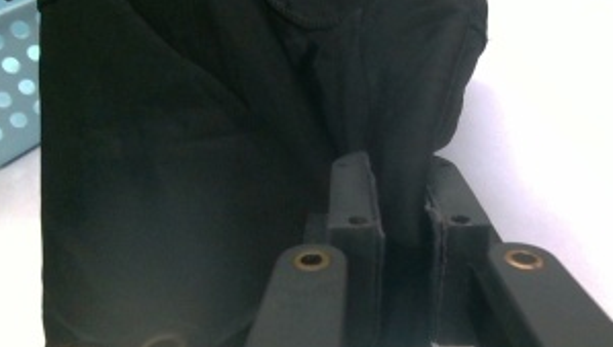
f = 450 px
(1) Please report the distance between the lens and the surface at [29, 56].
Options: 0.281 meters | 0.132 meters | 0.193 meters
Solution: 0.281 meters
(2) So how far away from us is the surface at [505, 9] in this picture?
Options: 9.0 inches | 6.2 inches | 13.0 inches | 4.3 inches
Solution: 13.0 inches
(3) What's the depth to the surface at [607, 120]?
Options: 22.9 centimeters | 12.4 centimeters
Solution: 22.9 centimeters
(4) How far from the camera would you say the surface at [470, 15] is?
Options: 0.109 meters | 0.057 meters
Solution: 0.109 meters
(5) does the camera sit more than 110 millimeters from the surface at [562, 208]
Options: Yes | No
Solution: Yes
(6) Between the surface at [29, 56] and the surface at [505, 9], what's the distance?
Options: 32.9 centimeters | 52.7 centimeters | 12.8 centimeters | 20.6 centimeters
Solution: 32.9 centimeters
